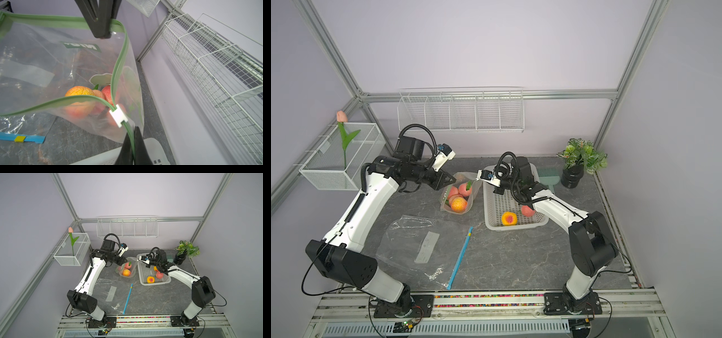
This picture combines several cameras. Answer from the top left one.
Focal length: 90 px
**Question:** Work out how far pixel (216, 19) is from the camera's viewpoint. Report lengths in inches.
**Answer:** 15.1

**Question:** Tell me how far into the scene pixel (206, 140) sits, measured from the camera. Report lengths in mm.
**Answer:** 341

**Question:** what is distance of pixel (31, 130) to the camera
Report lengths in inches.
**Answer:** 8.7

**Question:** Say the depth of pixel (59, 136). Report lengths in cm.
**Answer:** 24.4

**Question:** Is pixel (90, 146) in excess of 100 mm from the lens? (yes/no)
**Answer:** Yes.

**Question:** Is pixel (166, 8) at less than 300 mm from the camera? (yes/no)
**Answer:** No.

